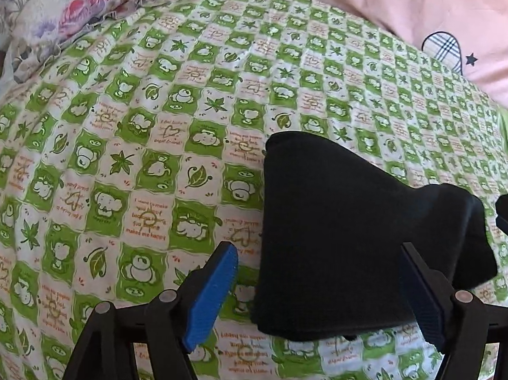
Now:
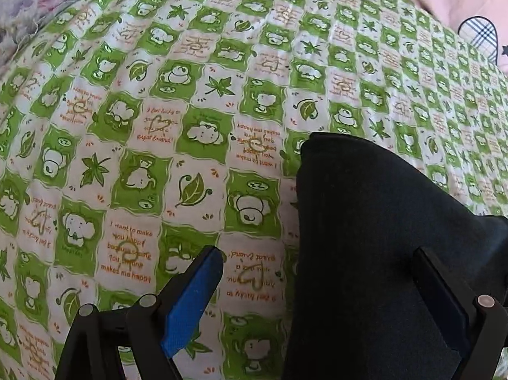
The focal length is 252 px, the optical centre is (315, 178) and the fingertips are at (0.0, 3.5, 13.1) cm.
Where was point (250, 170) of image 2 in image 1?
[240, 163]
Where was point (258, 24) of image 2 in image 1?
[242, 55]
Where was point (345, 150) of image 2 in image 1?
[298, 142]
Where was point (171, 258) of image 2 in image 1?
[181, 223]
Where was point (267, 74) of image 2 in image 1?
[251, 95]
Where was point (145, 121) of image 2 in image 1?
[160, 130]
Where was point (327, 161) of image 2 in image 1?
[283, 150]
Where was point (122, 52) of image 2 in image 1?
[137, 77]
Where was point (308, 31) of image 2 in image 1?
[283, 59]
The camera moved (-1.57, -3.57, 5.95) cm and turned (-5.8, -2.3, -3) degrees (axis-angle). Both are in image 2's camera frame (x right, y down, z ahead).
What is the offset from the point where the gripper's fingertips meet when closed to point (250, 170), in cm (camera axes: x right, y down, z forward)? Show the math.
Same point in image 1: (240, 163)
Lens distortion: small
Corrected for the turn = (240, 163) rotated by (5.8, 2.3, 3) degrees = (252, 134)
Parallax in y = 134 - 170 = -36 px
Pixels from centre = 134 - 178 = -44 px
Depth = (focal length * move down - pixels from centre * move ahead) / parallax = (252 * (-3.57) - (-44) * 5.95) / (-36) = (-899.64 - (-261.8)) / (-36) = -637.84 / (-36) = 17.7 cm
Right of the camera = (x - centre x) * depth / focal length = (250 - 315) * 17.7 / 252 = -4.6 cm
Down from the camera = (y - centre y) * depth / focal length = (170 - 178) * 17.7 / 252 = -0.6 cm
Offset = (right, down, depth) - fingertips = (-4.6, -0.6, 17.7) - (0.0, 3.5, 13.1) = (-4.6, -4.1, 4.6) cm
Would closing now pinch that exact spot? no
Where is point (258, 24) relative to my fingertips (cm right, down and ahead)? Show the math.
Same point in image 1: (242, 55)
Lens distortion: too large to triangulate
Depth ~ 23.9 cm
Right of the camera ~ -6.5 cm
Down from the camera ~ -17.3 cm
Offset = (right, down, depth) - fingertips = (-6.5, -17.3, 23.9) - (0.0, 3.5, 13.1) = (-6.5, -20.8, 10.8) cm
Would closing now pinch that exact spot? no
